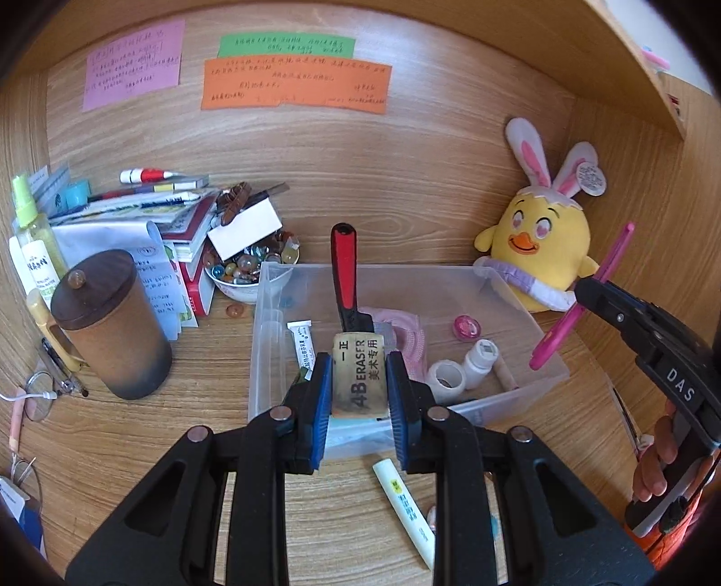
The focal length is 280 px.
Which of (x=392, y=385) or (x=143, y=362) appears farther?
(x=143, y=362)

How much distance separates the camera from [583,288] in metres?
0.136

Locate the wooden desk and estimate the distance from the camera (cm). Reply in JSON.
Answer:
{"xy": [216, 361], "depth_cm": 24.2}

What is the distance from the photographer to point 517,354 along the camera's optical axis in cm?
25.9

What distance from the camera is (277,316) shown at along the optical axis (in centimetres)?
27.6

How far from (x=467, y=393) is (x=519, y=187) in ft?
1.108

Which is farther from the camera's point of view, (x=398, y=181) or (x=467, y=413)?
(x=398, y=181)

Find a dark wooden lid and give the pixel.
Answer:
(99,288)

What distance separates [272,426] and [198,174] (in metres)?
0.312

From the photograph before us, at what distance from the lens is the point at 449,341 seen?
0.307 meters

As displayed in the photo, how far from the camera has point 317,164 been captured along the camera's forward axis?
11.87 inches

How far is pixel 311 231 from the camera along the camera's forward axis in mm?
355

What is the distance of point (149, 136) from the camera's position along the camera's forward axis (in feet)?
0.698

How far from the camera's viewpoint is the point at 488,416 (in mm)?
200

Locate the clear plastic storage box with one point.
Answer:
[539, 336]

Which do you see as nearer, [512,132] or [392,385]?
[392,385]

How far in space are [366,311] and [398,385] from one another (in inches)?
7.41

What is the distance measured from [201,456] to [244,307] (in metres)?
0.262

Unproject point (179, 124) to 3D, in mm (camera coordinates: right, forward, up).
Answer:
(-204, 219, 189)

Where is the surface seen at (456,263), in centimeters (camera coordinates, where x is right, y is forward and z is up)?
(16.3, 45.0, 4.8)
